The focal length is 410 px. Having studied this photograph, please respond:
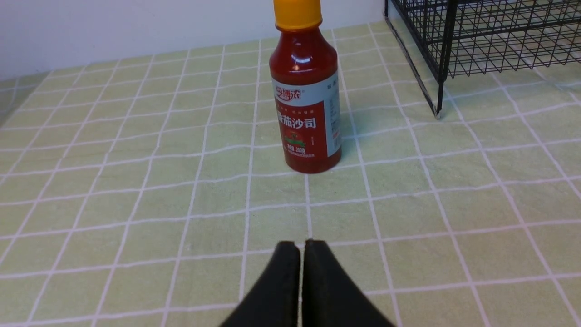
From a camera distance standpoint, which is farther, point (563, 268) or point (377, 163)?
point (377, 163)

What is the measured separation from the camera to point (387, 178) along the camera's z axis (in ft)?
1.089

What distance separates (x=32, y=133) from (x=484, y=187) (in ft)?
1.501

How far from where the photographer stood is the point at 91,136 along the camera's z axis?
1.422 feet

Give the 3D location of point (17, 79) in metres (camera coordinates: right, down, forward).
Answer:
(-0.379, -0.122, 0.565)

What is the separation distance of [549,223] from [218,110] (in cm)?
31.7

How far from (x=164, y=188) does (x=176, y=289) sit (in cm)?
10.7

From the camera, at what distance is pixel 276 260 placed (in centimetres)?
10.0

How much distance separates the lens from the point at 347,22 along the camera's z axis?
554 millimetres

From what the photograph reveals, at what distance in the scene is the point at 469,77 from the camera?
0.426 metres

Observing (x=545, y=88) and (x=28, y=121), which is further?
(x=28, y=121)

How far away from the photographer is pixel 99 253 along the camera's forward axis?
312mm

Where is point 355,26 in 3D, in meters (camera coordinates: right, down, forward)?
(0.085, -0.191, 0.552)

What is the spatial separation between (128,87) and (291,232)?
320 mm

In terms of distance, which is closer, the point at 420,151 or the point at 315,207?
the point at 315,207

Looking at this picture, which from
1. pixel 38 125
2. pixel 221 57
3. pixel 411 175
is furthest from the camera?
pixel 221 57

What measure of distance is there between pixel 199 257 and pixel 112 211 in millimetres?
99

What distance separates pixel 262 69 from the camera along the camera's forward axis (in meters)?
0.498

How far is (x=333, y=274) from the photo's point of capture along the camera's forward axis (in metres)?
0.093

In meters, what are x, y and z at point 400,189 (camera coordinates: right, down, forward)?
(0.085, 0.016, 0.322)

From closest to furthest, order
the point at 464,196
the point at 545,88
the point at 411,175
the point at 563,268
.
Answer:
1. the point at 563,268
2. the point at 464,196
3. the point at 411,175
4. the point at 545,88

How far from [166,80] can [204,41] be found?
9.3cm

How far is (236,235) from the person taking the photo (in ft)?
1.009
